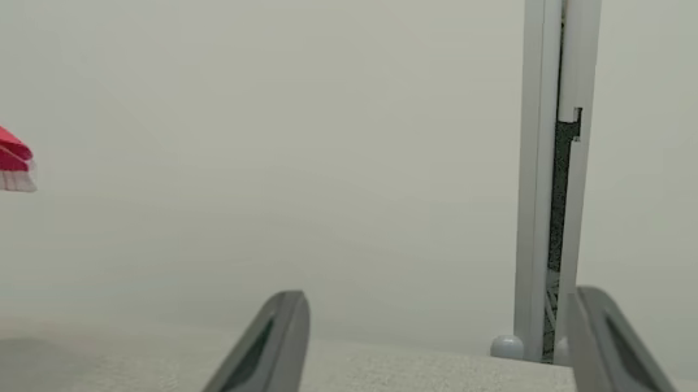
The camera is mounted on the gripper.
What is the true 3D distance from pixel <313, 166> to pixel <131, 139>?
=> Around 0.237 m, point to point.
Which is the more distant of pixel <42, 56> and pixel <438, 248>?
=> Pixel <42, 56> is further.
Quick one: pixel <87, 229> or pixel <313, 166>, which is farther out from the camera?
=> It's pixel <87, 229>.
